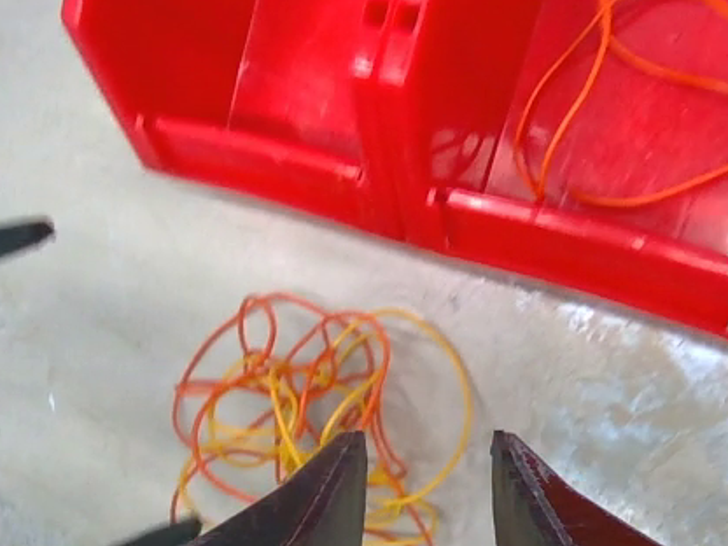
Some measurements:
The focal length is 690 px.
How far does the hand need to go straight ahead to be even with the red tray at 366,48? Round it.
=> Roughly 10 centimeters
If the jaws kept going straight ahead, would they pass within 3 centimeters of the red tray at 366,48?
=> No
